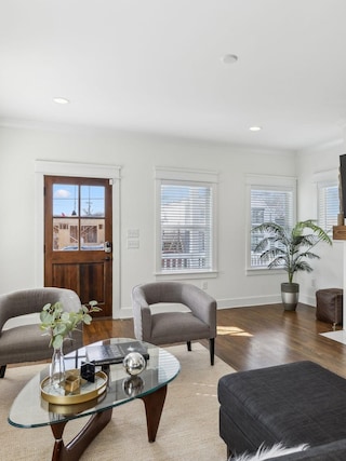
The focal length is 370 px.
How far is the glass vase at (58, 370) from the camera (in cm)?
193.7
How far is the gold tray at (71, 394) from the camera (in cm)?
183.7
